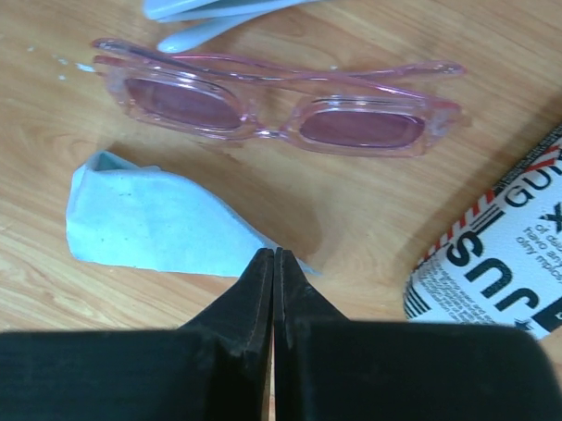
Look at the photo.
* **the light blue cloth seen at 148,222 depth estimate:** 19.3cm.
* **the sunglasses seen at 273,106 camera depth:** 18.5cm.
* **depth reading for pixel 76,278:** 22.9cm.
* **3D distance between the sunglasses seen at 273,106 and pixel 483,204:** 10.5cm.
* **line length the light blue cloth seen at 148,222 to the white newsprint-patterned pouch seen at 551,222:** 17.6cm.
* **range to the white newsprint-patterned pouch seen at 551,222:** 16.0cm.
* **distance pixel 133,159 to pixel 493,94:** 17.2cm.
